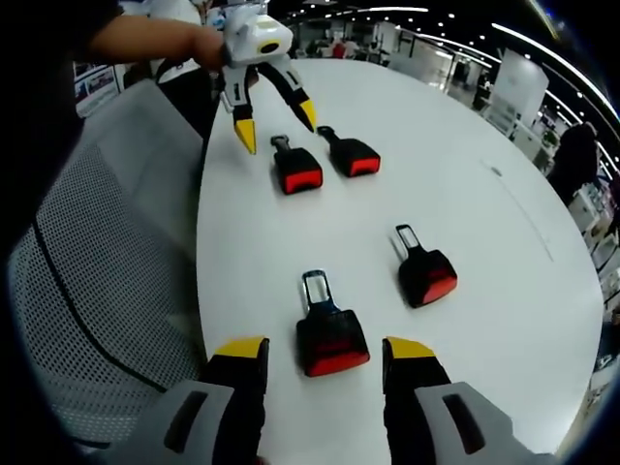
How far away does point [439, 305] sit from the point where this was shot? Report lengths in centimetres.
I'd estimate 18.0 cm.

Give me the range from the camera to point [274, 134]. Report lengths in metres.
Close to 0.346 m.

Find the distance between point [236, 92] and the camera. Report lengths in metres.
Looks like 0.196 m.

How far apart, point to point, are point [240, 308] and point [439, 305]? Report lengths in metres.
Somewhere around 0.198 m.

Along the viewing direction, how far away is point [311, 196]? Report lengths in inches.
Close to 10.0 in.

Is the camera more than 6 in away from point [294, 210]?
yes

